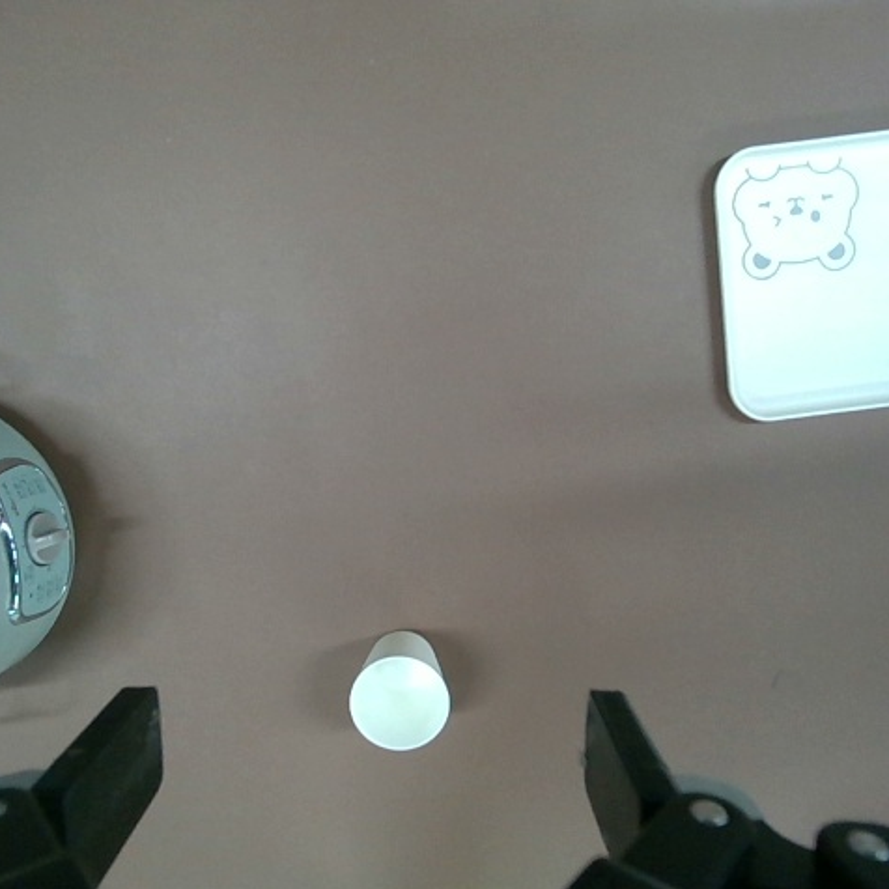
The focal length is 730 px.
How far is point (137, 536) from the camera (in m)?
0.625
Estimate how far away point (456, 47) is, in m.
0.575
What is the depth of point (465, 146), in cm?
58.4
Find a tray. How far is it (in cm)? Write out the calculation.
Pixel: (867, 241)
Edges: (855, 135), (887, 404)
Size in the image = sqrt((887 - 855)**2 + (404 - 135)**2) = 271 px
Actual size ~ 22.1 cm
Distance = focal length * actual size / size in the image = 730 * 22.1 / 271 = 59.5 cm
